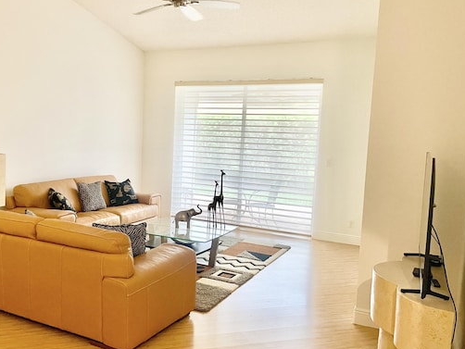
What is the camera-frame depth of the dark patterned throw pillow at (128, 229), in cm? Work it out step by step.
Opposite edges: (92, 225), (146, 224)
Real span parallel to the image plane ≈ 40.2 cm
Apparent span = √((146 − 92)² + (225 − 224)²) = 54 px
Focal length ≈ 430 px
Distance from the camera = focal length × real span ÷ apparent span = 430 × 40.2 ÷ 54 = 320.1 cm
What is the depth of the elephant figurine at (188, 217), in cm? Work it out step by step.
Opposite edges: (174, 222), (202, 212)
Real span parallel to the image plane ≈ 33.9 cm
Apparent span = √((202 − 174)² + (222 − 212)²) = 30 px
Distance from the camera = focal length × real span ÷ apparent span = 430 × 33.9 ÷ 30 = 485.9 cm
